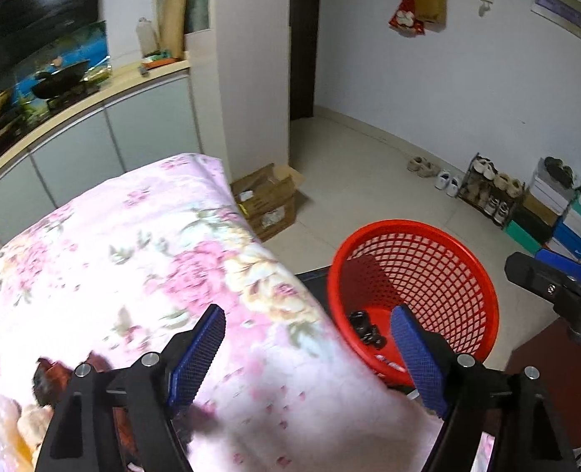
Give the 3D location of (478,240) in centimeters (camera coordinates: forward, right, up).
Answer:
(117.5, 106.2, -1.8)

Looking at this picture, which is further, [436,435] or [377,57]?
[377,57]

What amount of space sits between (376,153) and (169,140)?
55.54 inches

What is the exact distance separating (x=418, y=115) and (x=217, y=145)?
146.2cm

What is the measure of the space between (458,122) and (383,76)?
2.189ft

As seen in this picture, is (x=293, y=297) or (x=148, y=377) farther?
(x=293, y=297)

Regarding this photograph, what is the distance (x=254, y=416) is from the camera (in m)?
0.15

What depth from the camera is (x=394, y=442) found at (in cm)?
12.8

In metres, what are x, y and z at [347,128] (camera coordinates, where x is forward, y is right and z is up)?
(2.078, 0.485, 0.940)

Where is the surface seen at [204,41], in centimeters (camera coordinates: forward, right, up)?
(68.0, -31.7, 68.8)

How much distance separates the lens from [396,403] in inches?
6.06

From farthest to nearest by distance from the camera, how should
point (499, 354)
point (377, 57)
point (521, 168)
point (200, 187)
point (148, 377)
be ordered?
point (377, 57), point (521, 168), point (499, 354), point (200, 187), point (148, 377)

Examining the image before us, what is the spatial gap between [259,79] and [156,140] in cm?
51.3

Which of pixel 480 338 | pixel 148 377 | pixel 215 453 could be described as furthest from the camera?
pixel 480 338

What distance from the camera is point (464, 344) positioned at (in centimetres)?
23.8

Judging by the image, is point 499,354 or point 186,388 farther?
point 499,354

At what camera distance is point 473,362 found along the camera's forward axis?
61 mm

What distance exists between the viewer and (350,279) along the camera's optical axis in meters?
0.35

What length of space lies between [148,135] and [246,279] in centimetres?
101.0

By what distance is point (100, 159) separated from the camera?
0.81 meters

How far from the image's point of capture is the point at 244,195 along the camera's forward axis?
108.9cm

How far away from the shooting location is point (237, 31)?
25.86 inches

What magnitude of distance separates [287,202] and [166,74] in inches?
30.85
